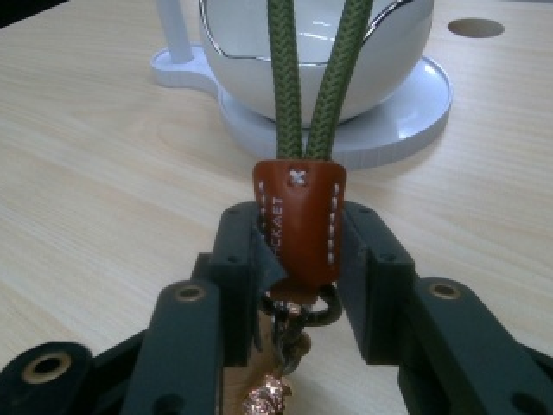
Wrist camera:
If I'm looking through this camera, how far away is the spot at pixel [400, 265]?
7.2 centimeters
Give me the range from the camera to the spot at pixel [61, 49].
41.1 centimeters
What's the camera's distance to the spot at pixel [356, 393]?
14.4 centimeters
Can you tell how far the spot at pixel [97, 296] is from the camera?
18.1 centimeters
